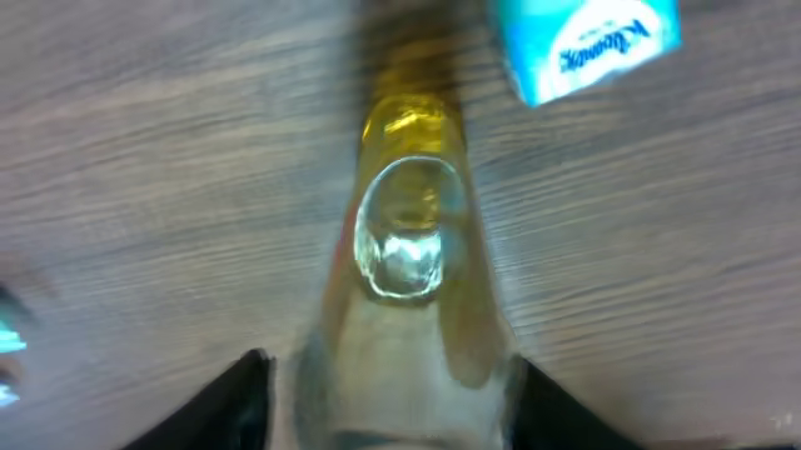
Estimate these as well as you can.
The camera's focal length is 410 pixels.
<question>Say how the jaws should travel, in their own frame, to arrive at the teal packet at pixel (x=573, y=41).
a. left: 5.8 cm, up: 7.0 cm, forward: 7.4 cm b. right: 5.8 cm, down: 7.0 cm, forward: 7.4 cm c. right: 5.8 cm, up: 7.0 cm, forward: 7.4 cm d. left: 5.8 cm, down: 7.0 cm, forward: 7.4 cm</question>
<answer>c</answer>
